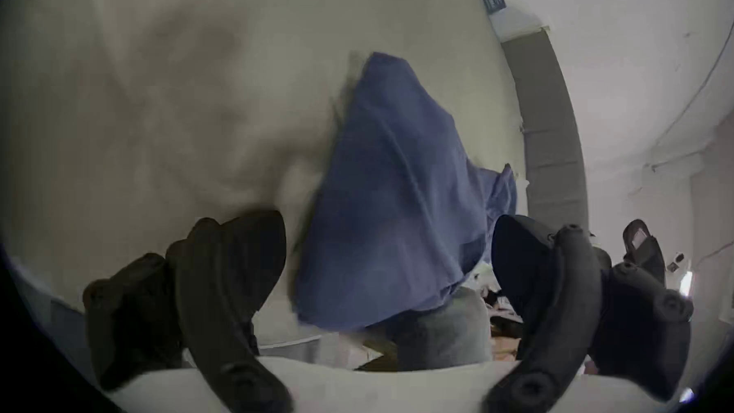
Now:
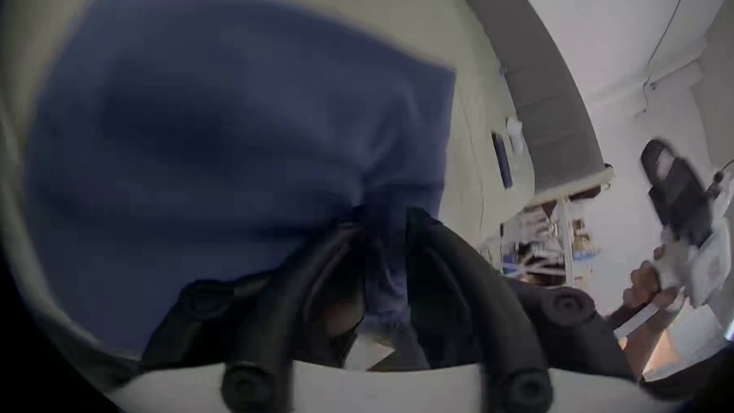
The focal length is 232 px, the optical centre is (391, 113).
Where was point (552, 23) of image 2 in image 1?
[574, 91]
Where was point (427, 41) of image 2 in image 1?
[480, 97]
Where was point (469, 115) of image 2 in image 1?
[494, 166]
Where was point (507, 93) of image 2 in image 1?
[522, 151]
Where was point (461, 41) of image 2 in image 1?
[499, 97]
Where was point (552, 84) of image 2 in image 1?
[562, 152]
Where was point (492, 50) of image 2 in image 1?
[518, 108]
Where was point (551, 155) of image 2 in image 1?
[546, 215]
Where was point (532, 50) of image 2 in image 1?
[553, 117]
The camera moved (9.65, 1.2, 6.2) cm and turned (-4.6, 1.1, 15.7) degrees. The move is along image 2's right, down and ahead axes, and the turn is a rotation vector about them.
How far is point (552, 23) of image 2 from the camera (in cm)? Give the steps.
In image 1: (574, 91)
Lens distortion: too large to triangulate
Depth ~ 158.3 cm
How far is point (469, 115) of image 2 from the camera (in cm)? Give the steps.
In image 1: (494, 166)
Lens distortion: too large to triangulate
Depth ~ 46.6 cm
